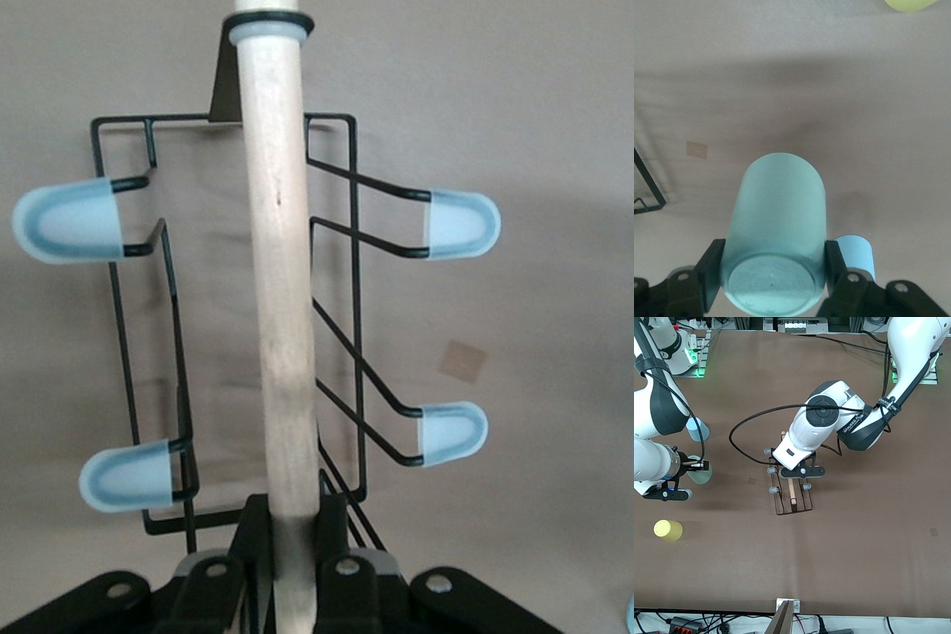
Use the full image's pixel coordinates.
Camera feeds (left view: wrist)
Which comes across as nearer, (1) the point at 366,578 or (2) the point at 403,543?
(1) the point at 366,578

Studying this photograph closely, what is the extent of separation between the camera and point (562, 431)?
1.278 feet

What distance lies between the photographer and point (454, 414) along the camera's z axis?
17.0 cm

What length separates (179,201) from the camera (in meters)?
0.31

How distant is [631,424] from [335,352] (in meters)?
0.24

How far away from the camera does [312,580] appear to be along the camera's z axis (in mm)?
143

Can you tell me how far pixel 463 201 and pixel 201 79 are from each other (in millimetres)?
203

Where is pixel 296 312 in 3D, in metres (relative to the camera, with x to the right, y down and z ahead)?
(-0.005, -0.001, 0.131)

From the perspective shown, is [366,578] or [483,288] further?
[483,288]

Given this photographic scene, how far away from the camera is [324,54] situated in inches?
12.08

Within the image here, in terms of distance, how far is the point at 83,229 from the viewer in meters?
0.14

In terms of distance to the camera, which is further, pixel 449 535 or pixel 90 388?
pixel 449 535

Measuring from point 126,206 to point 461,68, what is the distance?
0.21 metres

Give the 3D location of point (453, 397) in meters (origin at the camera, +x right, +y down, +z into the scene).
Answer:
(0.093, 0.055, 0.366)

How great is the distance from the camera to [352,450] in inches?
14.07

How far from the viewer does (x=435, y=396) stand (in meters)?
0.36

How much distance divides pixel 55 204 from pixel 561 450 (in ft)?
1.23

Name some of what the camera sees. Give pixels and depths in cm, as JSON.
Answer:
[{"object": "peg", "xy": [68, 219], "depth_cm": 14.2}]
